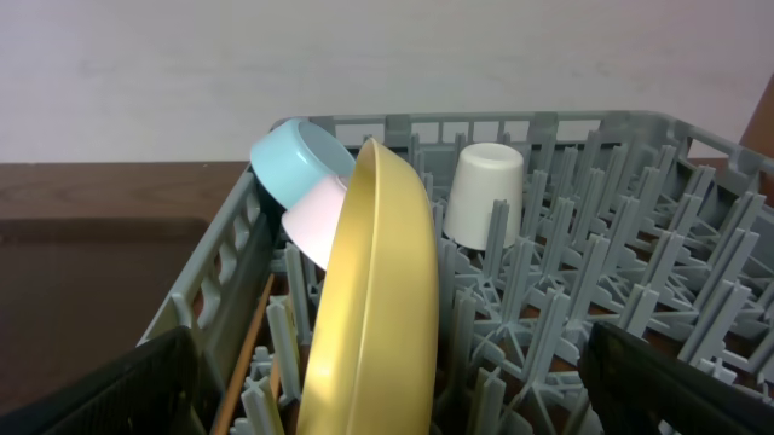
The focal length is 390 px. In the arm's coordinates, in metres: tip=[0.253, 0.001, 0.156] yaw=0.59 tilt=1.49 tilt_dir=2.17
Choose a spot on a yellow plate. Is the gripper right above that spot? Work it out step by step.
Yellow plate: at (367, 396)
Where the gripper would land: (382, 359)
Gap right in the picture ≈ -0.003 m
Gap up in the picture ≈ -0.015 m
Picture right, in the arm's axes = (cos(yaw), sin(yaw)) = (cos(0.59), sin(0.59)) = (0.831, 0.556)
Picture up, in the arm's axes = (-sin(yaw), cos(yaw)) = (-0.556, 0.831)
Move = gap right * picture right + gap up * picture up = -0.003 * (0.831, 0.556) + (-0.015) * (-0.556, 0.831) = (0.006, -0.014) m
Target = tip + move = (0.253, 0.001) + (0.006, -0.014) = (0.259, -0.013) m
Distance to move = sqrt(0.006^2 + (-0.014)^2) = 0.015 m
Lined up (within 0.02 m)? 0.015 < 0.02, so yes
